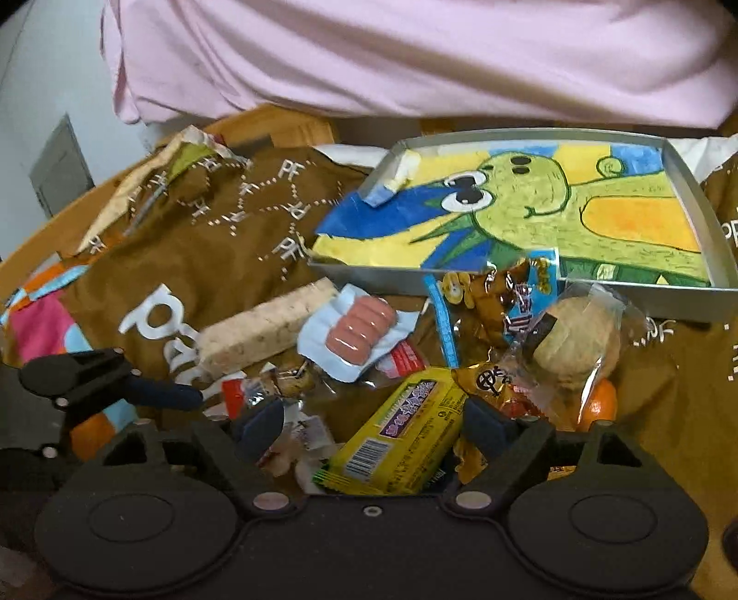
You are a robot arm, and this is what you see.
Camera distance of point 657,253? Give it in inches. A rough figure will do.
about 8in

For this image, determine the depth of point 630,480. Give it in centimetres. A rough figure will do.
about 5cm

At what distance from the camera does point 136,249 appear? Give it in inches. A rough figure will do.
about 14in

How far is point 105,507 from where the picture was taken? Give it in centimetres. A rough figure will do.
about 4cm

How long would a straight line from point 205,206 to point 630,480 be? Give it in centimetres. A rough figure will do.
about 52cm

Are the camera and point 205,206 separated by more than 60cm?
no

